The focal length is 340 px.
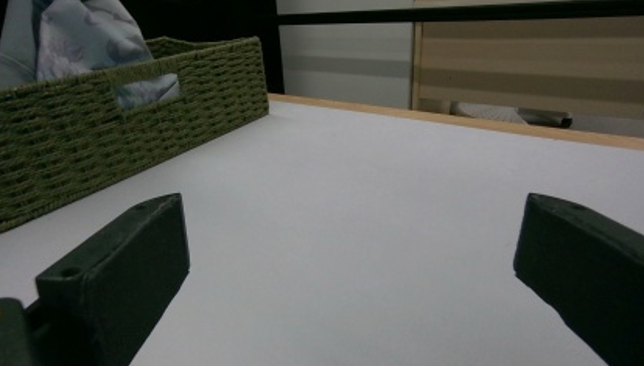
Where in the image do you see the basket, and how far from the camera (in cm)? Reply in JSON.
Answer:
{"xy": [108, 119], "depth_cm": 36.1}

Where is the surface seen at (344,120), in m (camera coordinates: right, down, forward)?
(0.033, -0.093, 0.504)

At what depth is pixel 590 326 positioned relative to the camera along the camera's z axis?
74 millimetres

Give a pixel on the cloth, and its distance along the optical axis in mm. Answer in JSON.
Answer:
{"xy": [77, 35], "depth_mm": 341}

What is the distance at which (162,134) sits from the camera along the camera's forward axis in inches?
16.33

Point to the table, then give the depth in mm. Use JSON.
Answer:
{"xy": [364, 212], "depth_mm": 295}

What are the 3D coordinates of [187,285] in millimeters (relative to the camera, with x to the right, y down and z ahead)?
(-93, 71, 233)

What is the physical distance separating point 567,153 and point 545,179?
7.3 cm

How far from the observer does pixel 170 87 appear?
0.421m

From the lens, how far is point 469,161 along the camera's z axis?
36.2 cm

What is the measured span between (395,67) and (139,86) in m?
1.345

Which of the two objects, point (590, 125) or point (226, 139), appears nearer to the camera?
point (226, 139)

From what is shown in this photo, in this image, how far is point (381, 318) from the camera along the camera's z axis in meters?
0.199

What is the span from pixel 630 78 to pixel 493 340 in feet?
4.480

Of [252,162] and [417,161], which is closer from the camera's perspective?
[417,161]

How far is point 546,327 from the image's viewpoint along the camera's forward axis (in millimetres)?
185

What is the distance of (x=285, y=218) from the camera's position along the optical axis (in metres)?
0.295

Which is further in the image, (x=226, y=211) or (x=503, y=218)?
(x=226, y=211)

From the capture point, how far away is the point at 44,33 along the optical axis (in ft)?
1.060

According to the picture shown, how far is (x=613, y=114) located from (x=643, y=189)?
116.6cm
